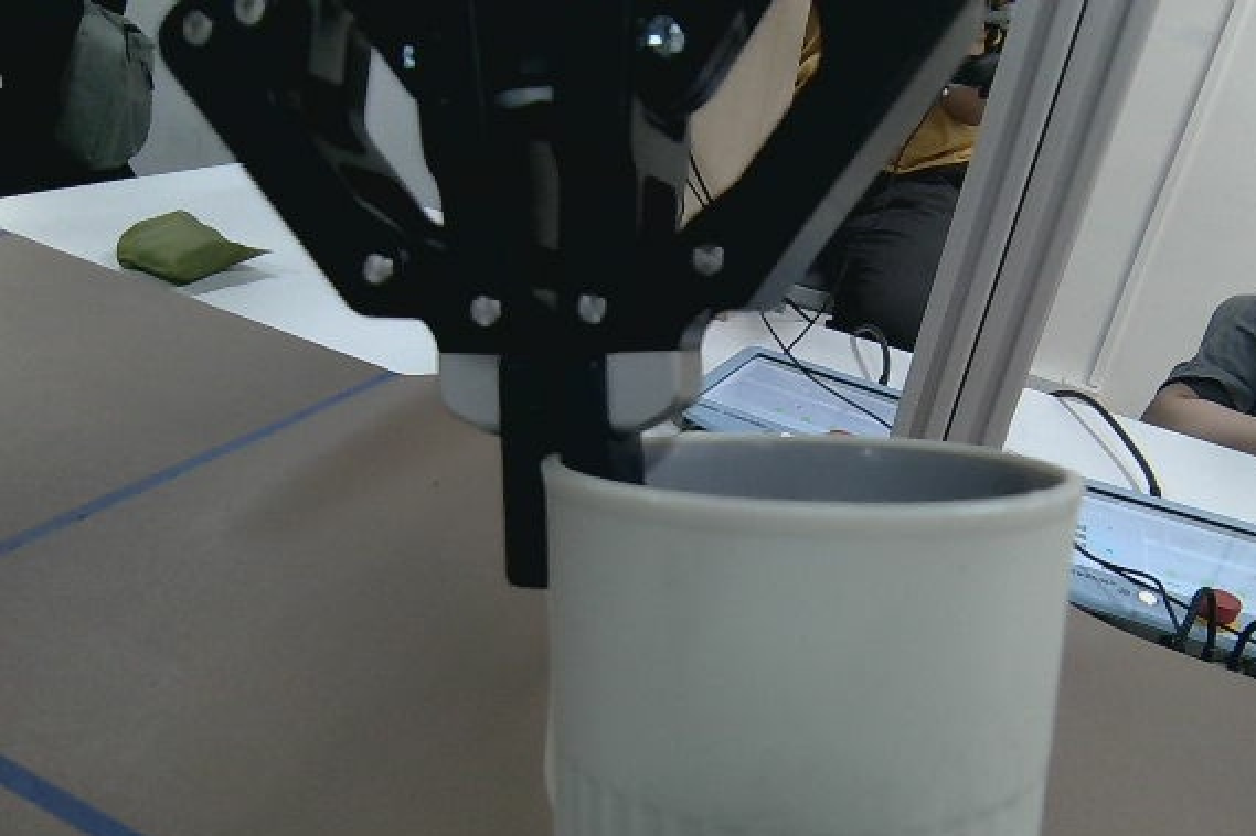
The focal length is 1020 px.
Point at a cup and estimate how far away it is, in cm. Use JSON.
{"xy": [806, 629], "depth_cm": 14.5}
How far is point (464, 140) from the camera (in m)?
0.16
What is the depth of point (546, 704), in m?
0.47
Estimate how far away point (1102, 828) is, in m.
0.47
